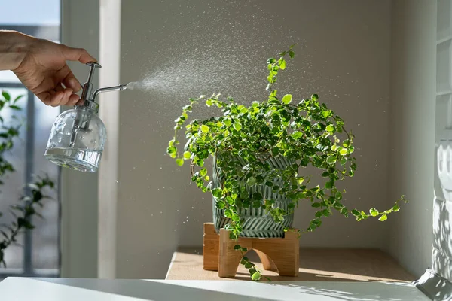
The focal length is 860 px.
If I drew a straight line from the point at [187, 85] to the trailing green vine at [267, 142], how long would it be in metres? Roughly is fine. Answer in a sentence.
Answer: The real-world distance between the point at [187, 85] and the trailing green vine at [267, 142] is approximately 0.4 m.
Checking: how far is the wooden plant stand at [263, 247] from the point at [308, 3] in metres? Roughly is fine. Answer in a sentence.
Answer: The point at [308, 3] lies at a distance from the wooden plant stand at [263, 247] of about 0.5 m.
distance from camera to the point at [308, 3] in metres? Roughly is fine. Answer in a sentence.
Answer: The depth at the point at [308, 3] is 1.6 m.
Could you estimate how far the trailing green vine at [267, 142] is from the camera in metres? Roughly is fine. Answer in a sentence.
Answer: Seen from the camera, the trailing green vine at [267, 142] lies at a depth of 1.3 m.
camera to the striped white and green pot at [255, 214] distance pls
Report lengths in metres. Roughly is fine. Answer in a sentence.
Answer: The photo places the striped white and green pot at [255, 214] at a depth of 1.3 m.
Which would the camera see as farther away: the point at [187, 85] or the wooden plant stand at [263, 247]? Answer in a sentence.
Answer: Seen from the camera, of the point at [187, 85] and the wooden plant stand at [263, 247] the further one is the point at [187, 85].
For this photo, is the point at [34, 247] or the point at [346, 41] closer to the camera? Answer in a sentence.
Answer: Between the point at [34, 247] and the point at [346, 41], the one that comes first in depth is the point at [346, 41].
